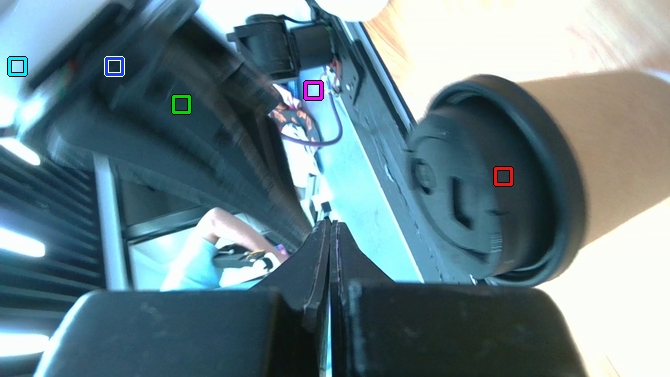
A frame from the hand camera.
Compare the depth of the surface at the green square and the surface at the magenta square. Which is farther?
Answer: the surface at the magenta square
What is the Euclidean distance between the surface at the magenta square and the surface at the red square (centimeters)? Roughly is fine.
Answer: 66 centimetres
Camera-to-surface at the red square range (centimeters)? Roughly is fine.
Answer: 11 centimetres
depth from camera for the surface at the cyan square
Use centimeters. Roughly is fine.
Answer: 11 centimetres
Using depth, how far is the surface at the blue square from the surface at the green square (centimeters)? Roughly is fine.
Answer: 2 centimetres
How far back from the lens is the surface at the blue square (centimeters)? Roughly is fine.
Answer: 11 centimetres
